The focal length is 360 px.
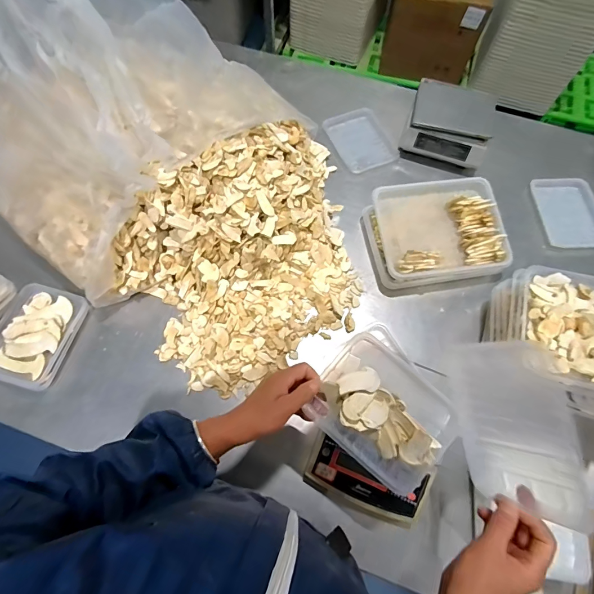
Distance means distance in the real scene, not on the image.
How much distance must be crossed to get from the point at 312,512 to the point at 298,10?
2.293 m

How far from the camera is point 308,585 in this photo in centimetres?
24.6

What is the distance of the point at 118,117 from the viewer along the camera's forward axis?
26.65 inches

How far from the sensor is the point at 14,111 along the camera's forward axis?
0.705 metres

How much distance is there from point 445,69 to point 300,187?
176.3 centimetres

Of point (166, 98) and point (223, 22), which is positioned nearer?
point (166, 98)

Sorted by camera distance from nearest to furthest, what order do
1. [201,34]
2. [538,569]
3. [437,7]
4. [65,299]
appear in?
[538,569] → [65,299] → [201,34] → [437,7]

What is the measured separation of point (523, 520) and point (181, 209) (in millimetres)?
684

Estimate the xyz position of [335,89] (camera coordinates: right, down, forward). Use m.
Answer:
(0.115, -0.616, 1.071)

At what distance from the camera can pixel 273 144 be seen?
2.502ft

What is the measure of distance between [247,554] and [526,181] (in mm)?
984

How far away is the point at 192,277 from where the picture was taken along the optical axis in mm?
734

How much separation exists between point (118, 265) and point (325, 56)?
1916 millimetres

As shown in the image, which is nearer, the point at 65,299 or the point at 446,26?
the point at 65,299

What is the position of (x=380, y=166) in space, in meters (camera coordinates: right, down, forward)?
(0.203, -0.318, 0.887)

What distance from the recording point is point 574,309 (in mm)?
563

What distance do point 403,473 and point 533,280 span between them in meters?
0.380

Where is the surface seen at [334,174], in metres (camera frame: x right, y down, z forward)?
(0.091, -0.301, 0.888)

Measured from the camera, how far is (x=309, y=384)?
0.468 m

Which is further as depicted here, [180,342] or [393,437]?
[180,342]

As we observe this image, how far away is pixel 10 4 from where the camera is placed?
623 mm

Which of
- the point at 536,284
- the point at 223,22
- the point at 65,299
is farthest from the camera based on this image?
the point at 223,22

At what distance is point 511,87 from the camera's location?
5.826 ft
